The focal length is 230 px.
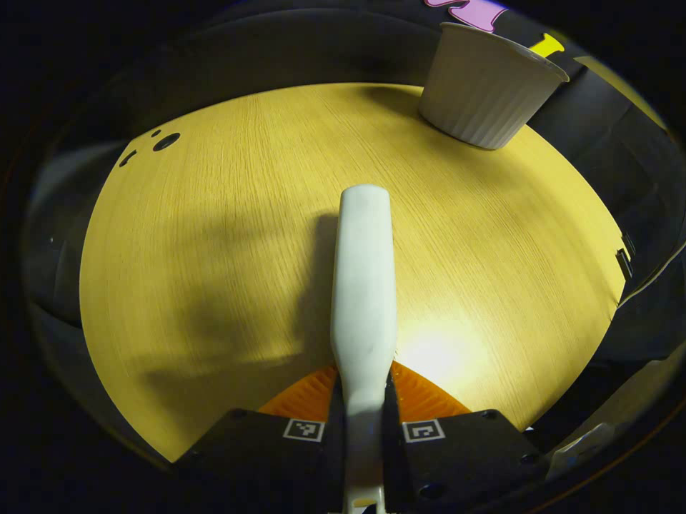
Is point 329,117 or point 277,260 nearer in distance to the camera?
point 277,260

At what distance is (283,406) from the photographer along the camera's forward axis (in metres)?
0.078

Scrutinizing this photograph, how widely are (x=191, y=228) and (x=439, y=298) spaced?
0.178 meters

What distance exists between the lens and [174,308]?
113 millimetres

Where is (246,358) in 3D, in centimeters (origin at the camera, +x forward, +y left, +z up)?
(10.8, 5.5, -6.4)

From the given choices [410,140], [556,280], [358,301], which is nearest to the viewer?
[358,301]

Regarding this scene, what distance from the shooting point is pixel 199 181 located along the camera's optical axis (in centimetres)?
15.6

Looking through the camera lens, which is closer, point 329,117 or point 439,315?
point 439,315

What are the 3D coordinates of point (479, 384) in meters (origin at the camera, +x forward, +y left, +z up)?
(0.107, -0.087, -0.095)

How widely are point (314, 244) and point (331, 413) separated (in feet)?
0.349

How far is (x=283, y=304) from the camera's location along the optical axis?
0.123 metres

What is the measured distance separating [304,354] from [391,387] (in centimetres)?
5.0

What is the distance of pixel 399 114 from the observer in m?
0.226

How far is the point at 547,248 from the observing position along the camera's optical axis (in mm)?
157

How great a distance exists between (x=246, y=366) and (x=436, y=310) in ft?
0.388

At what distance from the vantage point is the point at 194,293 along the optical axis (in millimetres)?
119

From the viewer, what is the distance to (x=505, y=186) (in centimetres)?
18.6
